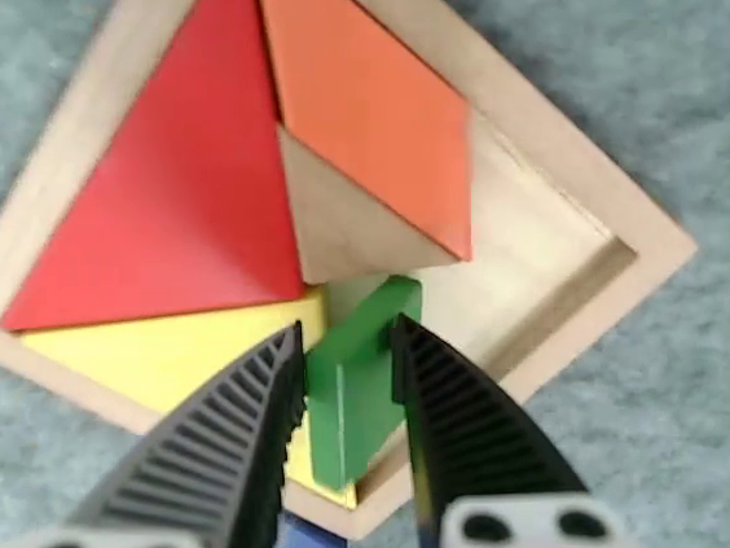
### If I'm looking through this camera, how far away is the bare-wood triangle at pixel (343, 227), in millimetres?
130 mm

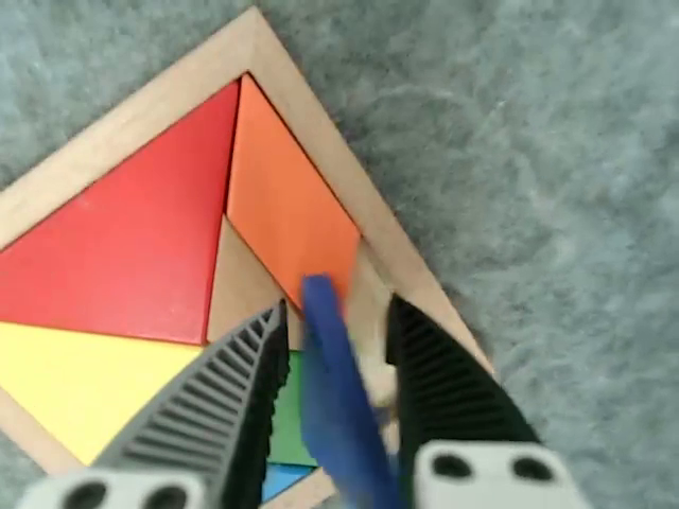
### If I'm looking through this camera, how far away is the point at (103, 328), in millimetres?
138 mm

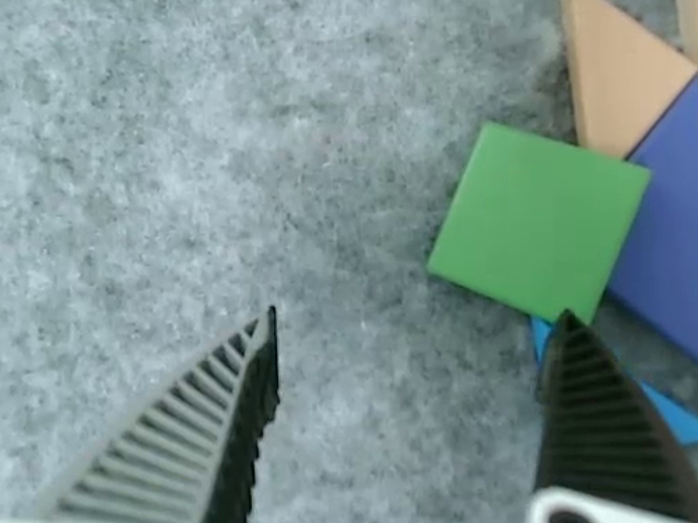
### If I'm looking through this camera, how far away is the point at (39, 46), in millimetres?
148 mm

